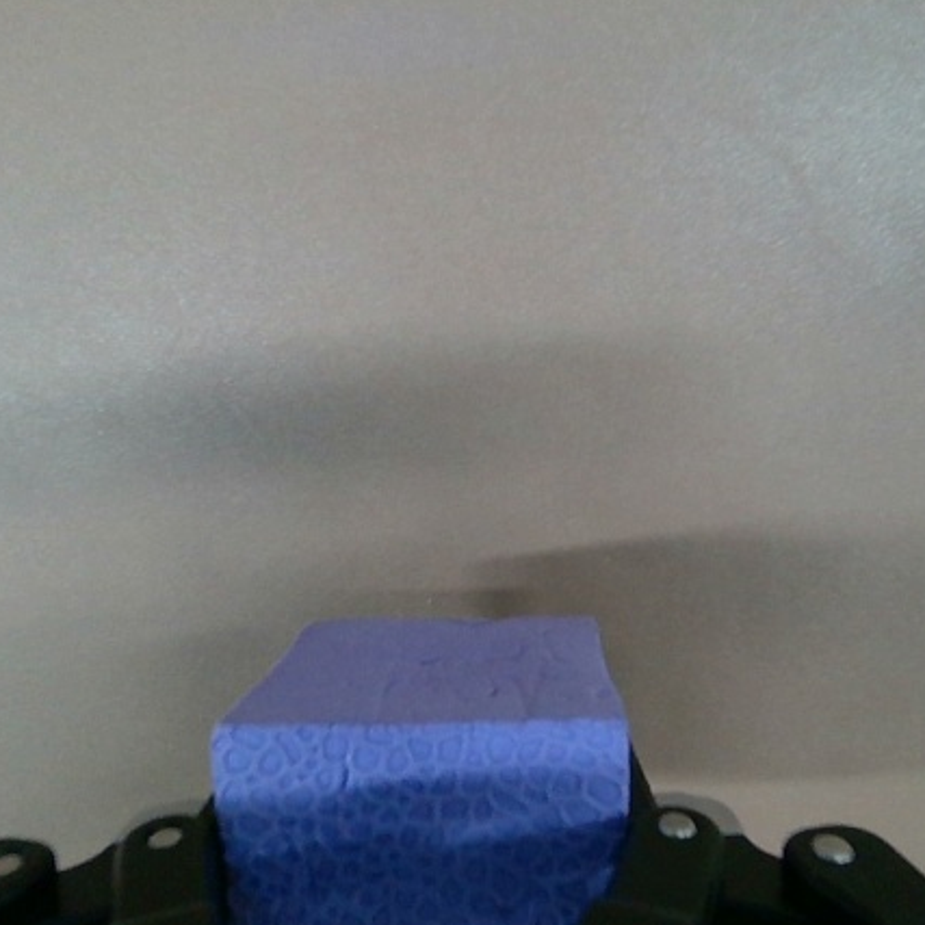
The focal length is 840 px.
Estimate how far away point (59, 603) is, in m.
0.228
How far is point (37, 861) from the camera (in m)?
0.107
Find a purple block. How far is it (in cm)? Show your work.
Position in the image: (423, 774)
Edges: (215, 787), (627, 787)
Size in pixels = 627 - 215 = 412 px
Actual size ~ 5.8 cm
Distance from the camera = focal length * actual size / size in pixels = 840 * 5.8 / 412 = 11.8 cm
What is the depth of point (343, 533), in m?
0.211
